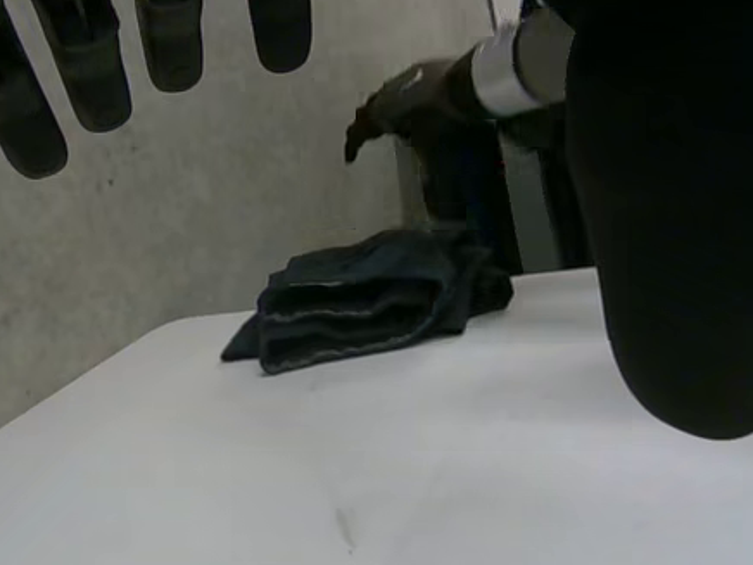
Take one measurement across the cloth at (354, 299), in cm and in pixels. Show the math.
Real size ≈ 27.1 cm
Edge pixels: (244, 326), (494, 265)
Size in pixels = √((494 − 244)² + (326 − 265)²) = 257 px
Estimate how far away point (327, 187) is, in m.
1.43
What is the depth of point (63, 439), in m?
0.67
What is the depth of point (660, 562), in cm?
30.2
